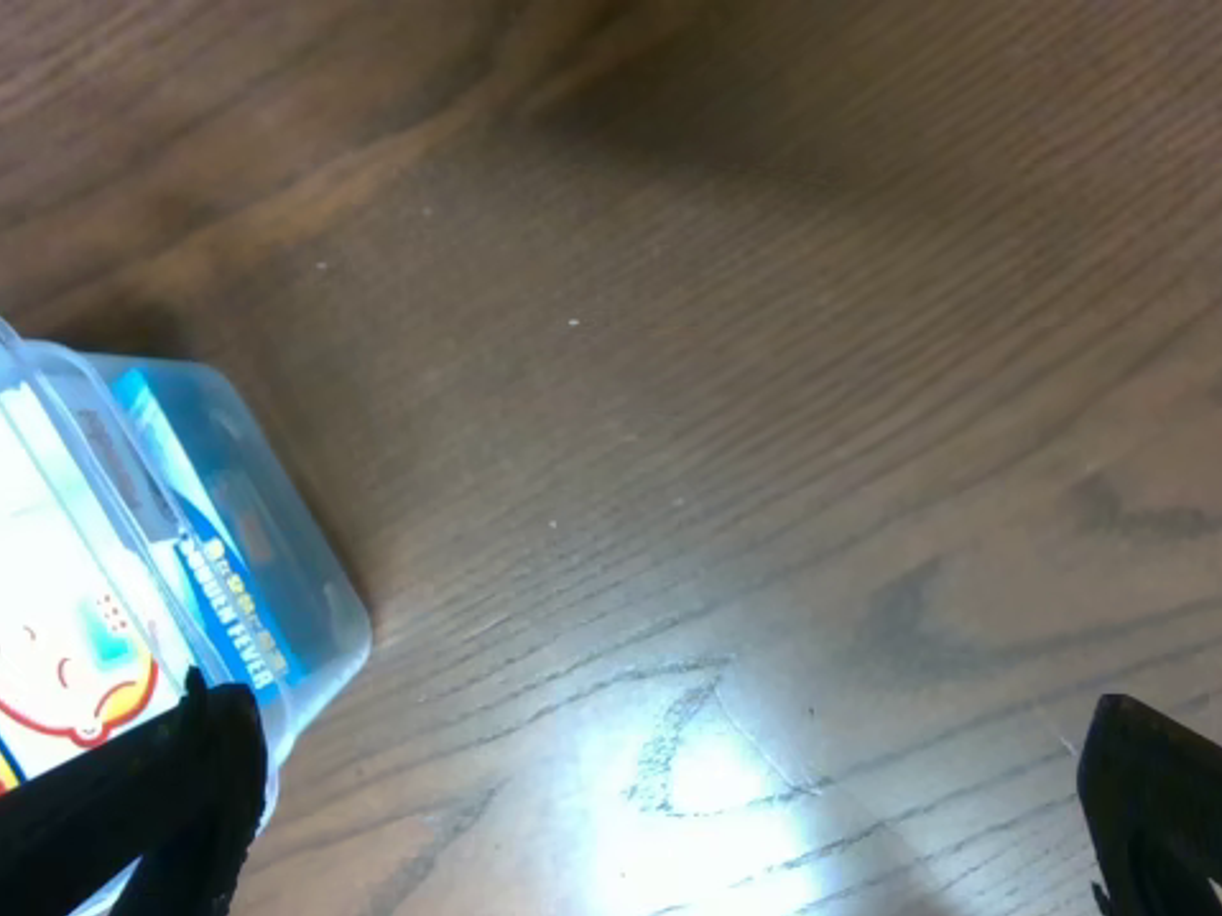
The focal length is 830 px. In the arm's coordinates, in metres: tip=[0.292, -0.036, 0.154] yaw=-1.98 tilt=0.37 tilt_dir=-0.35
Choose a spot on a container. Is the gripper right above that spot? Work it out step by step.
Container: at (98, 557)
Going straight down, the gripper lands at: (686, 534)
Offset right in the image ≈ -0.139 m
Offset up in the image ≈ 0.004 m
Image right, in the arm's axes = (cos(yaw), sin(yaw)) = (cos(-1.98), sin(-1.98)) = (-0.398, -0.917)
Image up, in the arm's axes = (-sin(yaw), cos(yaw)) = (0.917, -0.398)
Move = offset right × image right + offset up × image up = -0.139 × (-0.398, -0.917) + 0.004 × (0.917, -0.398) = (0.059, 0.126) m
New position = tip + move = (0.292, -0.036) + (0.059, 0.126) = (0.351, 0.090) m
Length of the move = √(0.059² + 0.126²) = 0.139 m
Lined up (within 0.02 m)? 0.139 ≥ 0.02, so no
